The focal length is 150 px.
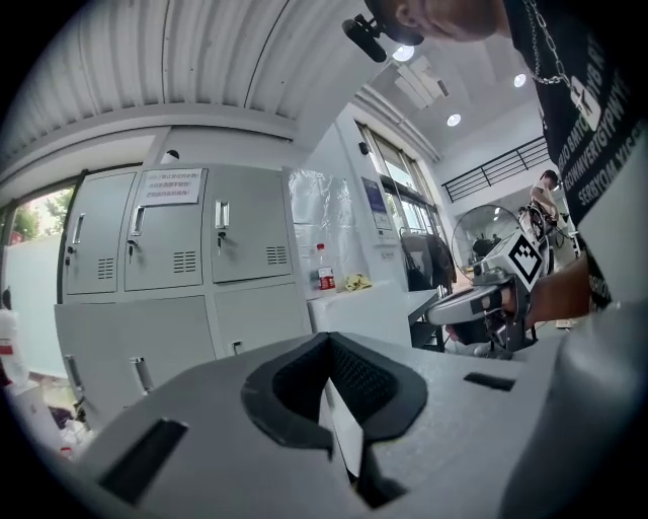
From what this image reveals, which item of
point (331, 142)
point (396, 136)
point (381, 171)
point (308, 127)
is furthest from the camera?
point (396, 136)

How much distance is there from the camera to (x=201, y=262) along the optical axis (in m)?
0.39

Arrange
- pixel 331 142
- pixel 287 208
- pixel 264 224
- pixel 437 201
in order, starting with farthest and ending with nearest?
1. pixel 437 201
2. pixel 331 142
3. pixel 287 208
4. pixel 264 224

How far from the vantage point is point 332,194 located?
0.84 meters

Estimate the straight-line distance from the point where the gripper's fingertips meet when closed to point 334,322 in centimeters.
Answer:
43.3

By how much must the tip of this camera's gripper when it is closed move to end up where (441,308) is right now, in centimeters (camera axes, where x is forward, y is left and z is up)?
(5.6, -14.5, -1.3)

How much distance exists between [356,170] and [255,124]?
121.6 cm

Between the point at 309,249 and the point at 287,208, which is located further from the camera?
the point at 309,249

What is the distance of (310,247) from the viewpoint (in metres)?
0.69

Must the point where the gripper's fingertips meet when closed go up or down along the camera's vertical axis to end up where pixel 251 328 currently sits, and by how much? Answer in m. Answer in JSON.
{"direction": "down", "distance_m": 0.166}

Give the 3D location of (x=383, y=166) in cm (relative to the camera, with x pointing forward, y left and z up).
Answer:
(273.9, -119.4, 186.2)

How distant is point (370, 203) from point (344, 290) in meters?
1.27

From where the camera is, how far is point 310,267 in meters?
0.66

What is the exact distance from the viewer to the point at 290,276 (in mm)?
529

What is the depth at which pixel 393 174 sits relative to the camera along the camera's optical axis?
2.95 m

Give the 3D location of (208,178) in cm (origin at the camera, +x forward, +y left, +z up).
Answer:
(43.9, 42.3, 28.7)

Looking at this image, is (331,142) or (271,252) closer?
(271,252)

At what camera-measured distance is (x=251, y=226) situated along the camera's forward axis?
1.613ft

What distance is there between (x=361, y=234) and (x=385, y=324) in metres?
0.97

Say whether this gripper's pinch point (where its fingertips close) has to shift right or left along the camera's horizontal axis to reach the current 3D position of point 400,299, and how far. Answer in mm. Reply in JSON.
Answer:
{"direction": "right", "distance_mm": 389}

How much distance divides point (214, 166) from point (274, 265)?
1.486ft

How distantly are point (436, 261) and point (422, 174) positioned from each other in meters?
4.53

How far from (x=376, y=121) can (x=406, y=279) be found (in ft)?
13.17

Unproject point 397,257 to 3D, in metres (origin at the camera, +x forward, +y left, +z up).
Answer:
(1.680, -0.847, -0.002)

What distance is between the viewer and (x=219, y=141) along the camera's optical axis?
3.014 feet

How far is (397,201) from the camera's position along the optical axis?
8.651ft

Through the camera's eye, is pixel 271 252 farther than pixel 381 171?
No
